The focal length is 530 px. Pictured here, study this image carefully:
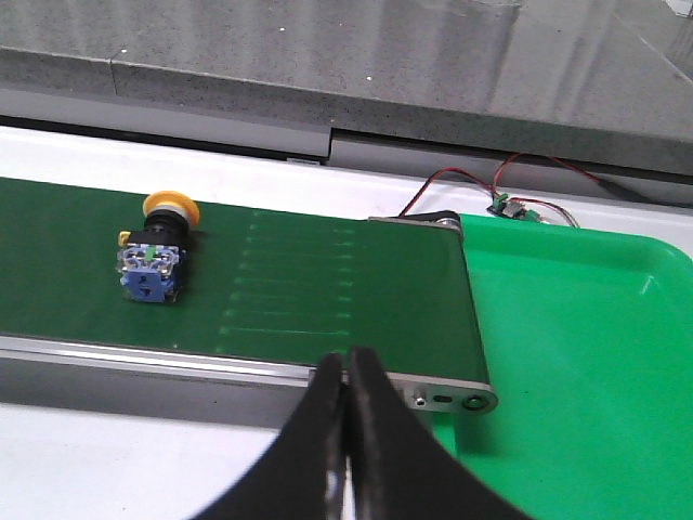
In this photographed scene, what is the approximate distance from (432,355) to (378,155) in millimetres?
304

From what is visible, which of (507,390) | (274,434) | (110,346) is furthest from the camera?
(507,390)

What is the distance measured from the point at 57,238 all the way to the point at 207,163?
22.5 cm

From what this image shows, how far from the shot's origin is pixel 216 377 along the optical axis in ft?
1.044

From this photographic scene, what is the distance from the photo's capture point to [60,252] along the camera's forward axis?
35.8cm

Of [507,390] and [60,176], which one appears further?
[60,176]

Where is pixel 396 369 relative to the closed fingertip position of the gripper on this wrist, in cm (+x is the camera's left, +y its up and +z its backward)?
(-2.7, -4.1, -20.0)

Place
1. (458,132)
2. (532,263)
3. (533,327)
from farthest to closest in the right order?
(458,132) > (532,263) > (533,327)

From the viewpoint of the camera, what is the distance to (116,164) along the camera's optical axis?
555 mm

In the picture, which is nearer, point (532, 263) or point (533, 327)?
point (533, 327)

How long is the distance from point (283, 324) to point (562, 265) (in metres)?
0.295

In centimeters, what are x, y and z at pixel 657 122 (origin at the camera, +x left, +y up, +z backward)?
(-31.8, 13.0, -55.5)

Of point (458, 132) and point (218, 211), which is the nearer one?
point (218, 211)

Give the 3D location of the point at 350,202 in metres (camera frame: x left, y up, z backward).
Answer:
(0.001, 0.048, -0.550)

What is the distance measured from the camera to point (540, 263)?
19.76 inches

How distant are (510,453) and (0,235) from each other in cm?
37.1

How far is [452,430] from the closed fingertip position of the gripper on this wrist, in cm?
23.7

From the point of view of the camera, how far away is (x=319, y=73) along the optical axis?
557mm

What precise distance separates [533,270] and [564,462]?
0.632ft

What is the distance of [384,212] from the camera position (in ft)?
1.771

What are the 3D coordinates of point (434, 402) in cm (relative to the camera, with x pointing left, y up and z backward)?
(-5.1, -9.3, -32.0)

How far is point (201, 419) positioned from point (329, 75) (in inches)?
14.33

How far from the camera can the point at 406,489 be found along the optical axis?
0.215 feet

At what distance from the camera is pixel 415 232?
0.415 m

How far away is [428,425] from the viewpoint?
338mm

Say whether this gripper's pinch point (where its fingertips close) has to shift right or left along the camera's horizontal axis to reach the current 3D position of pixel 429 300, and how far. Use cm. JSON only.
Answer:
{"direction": "right", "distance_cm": 5.3}

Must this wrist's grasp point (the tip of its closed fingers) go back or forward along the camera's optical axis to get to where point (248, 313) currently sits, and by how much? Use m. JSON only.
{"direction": "forward", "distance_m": 0.222}
